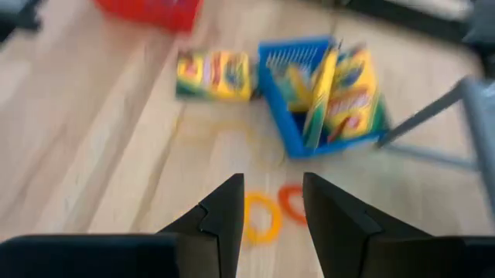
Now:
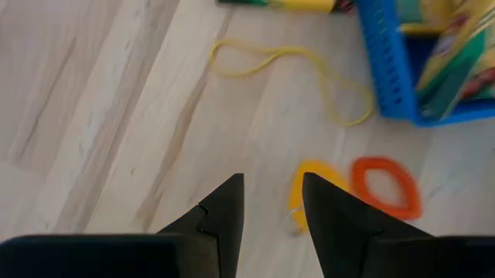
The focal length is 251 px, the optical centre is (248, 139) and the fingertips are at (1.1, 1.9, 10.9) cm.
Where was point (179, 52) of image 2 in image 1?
[150, 130]
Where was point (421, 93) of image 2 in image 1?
[304, 136]
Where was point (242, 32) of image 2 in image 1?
[194, 116]
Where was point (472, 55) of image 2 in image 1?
[320, 115]
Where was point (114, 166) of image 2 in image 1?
[97, 214]
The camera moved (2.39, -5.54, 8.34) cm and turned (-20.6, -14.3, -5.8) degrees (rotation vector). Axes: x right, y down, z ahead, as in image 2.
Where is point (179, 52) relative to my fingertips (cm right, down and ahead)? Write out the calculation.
Match in image 1: (150, 130)
Lens distortion: small
Without the rotation = (150, 130) rotated by (20.6, 14.3, 5.8) degrees = (218, 30)
Shift in x = 218 − 179 = 39 px
Pixels from centre = 218 − 248 = -30 px
Depth = (focal length × move right − pixels from centre × move ahead) / shift = (251 × 2.39 − (-30) × 8.34) / 39 = (599.89 − (-250.2)) / 39 = 850.09 / 39 = 21.8 cm
Right of the camera = (x − centre x) × depth / focal length = (179 − 248) × 21.8 / 251 = -6.0 cm
Down from the camera = (y − centre y) × depth / focal length = (52 − 139) × 21.8 / 251 = -7.6 cm
From the fingertips = (right, down, depth) − fingertips = (-6.0, -7.6, 21.8) − (1.1, 1.9, 10.9) = (-7.1, -9.5, 10.9) cm
Is that point where the fingertips would close? no
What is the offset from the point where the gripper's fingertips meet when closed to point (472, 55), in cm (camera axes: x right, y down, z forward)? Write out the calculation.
Match in image 1: (320, 115)
Lens distortion: small
Without the rotation = (320, 115) rotated by (20.6, 14.3, 5.8) degrees = (416, 20)
Shift in x = 416 − 472 = -56 px
Pixels from centre = 416 − 248 = 168 px
Depth = (focal length × move right − pixels from centre × move ahead) / shift = (251 × 2.39 − 168 × 8.34) / (-56) = (599.89 − 1401.12) / (-56) = -801.23 / (-56) = 14.3 cm
Right of the camera = (x − centre x) × depth / focal length = (472 − 248) × 14.3 / 251 = 12.8 cm
Down from the camera = (y − centre y) × depth / focal length = (55 − 139) × 14.3 / 251 = -4.8 cm
From the fingertips = (right, down, depth) − fingertips = (12.8, -4.8, 14.3) − (1.1, 1.9, 10.9) = (11.7, -6.7, 3.4) cm
Is that point where the fingertips would close? no
